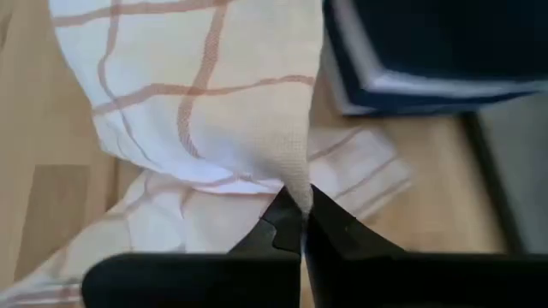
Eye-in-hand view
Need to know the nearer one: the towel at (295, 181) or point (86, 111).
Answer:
The towel at (295, 181).
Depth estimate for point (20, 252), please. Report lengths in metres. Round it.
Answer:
About 0.23 metres.
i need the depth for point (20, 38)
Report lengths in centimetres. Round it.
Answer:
About 29 centimetres.
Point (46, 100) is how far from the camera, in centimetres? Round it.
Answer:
About 27 centimetres.
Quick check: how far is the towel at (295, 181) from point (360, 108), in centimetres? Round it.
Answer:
About 26 centimetres.
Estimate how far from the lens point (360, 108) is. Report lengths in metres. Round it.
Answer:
About 0.34 metres.
